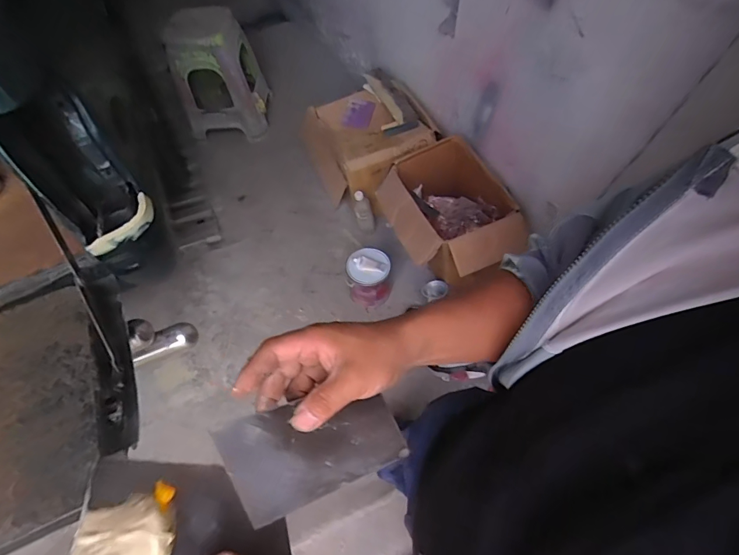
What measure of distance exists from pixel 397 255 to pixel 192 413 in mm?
916

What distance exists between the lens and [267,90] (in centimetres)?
233.4

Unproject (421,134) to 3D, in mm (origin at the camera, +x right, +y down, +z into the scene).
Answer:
(206, -569, 1675)

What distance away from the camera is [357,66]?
2.437 m

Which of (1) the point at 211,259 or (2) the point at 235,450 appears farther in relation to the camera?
(1) the point at 211,259

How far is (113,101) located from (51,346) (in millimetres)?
1326

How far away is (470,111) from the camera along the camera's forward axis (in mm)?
1614

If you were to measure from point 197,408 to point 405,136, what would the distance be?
1.276 metres

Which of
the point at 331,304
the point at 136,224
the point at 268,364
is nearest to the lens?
the point at 268,364

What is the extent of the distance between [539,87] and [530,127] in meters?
0.127

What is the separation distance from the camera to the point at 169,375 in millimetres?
1468

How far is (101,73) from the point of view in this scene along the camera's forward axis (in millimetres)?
1650

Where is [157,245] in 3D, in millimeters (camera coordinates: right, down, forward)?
(-528, -79, 1045)

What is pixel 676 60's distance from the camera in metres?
0.843

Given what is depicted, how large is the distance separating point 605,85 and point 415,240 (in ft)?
2.094

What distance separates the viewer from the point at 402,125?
170.4 cm

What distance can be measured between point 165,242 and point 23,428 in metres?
0.503

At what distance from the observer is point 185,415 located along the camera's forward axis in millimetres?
1420

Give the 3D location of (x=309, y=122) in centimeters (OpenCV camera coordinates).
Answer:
(-26.1, -67.0, 181.7)

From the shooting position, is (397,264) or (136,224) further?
(397,264)

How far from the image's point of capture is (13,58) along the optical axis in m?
0.666

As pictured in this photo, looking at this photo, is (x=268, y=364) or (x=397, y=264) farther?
(x=397, y=264)

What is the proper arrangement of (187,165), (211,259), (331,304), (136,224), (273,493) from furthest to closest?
1. (187,165)
2. (211,259)
3. (331,304)
4. (136,224)
5. (273,493)
